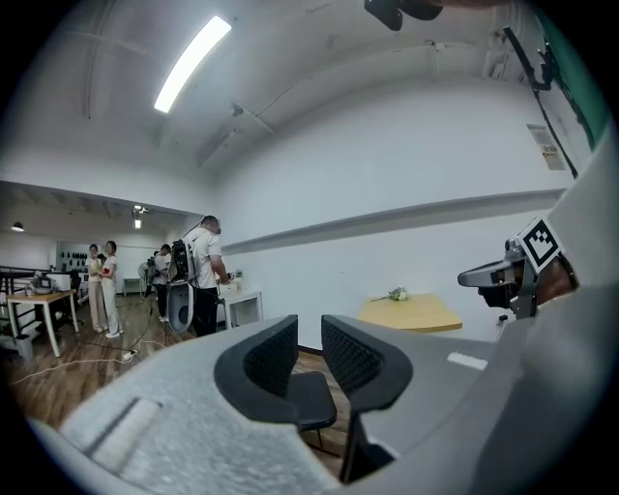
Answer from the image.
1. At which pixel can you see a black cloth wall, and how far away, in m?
There isn't a black cloth wall in this view.
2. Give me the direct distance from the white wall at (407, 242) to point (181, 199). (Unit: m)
3.38 meters
